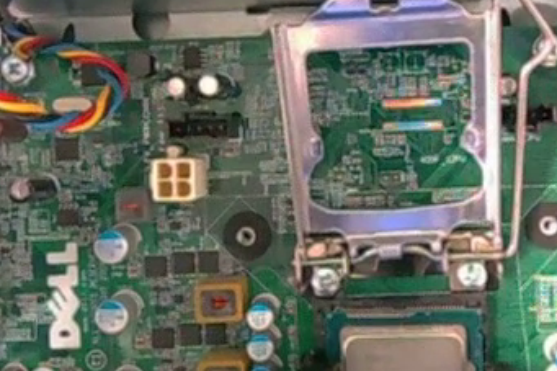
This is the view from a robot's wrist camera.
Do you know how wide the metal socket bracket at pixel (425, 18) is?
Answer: About 1.9 in across.
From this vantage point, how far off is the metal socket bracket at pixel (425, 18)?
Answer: 5.4 in from the camera.
